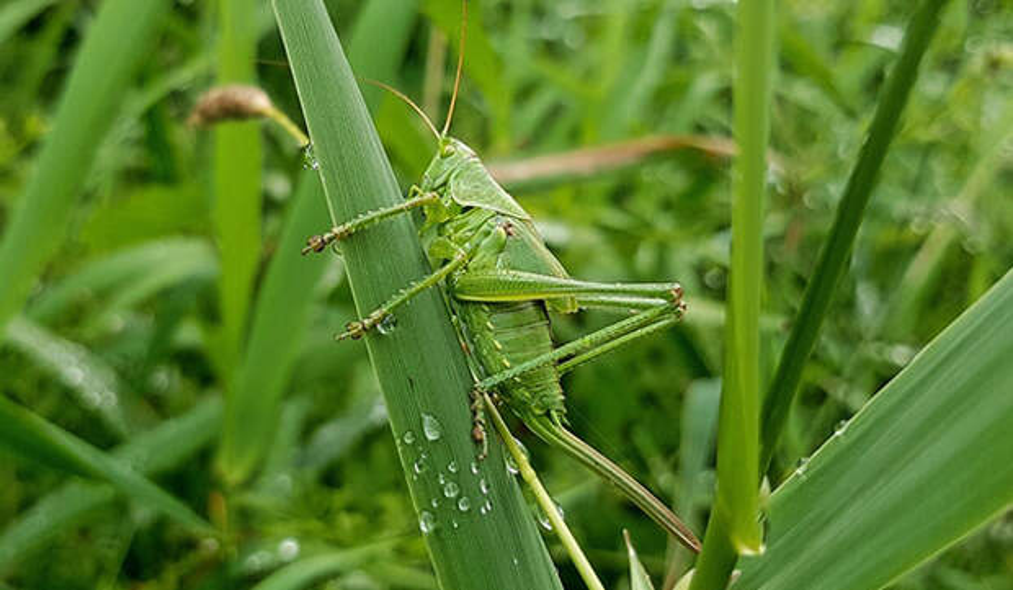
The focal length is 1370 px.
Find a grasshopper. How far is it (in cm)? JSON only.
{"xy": [513, 299], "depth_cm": 12.8}
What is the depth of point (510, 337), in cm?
12.7
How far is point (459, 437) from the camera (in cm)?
10.7
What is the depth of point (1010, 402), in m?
0.090
